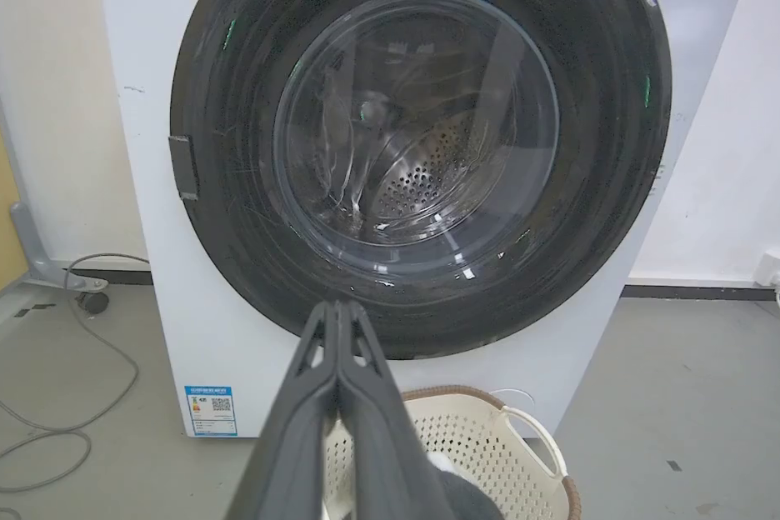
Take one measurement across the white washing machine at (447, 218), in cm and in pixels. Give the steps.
Physical span ≈ 60.1 cm
Endpoints: (142, 218), (650, 218)
Span in the image = 650 − 142 = 508 px
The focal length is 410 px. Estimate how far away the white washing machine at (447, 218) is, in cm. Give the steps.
Distance = focal length × physical span ÷ span in the image = 410 × 60.1 ÷ 508 = 48.5 cm
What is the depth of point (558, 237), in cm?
46.0
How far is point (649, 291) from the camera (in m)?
1.162
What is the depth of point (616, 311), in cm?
110.1
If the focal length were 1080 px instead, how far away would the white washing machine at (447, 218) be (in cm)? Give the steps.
Distance = focal length × physical span ÷ span in the image = 1080 × 60.1 ÷ 508 = 127.8 cm
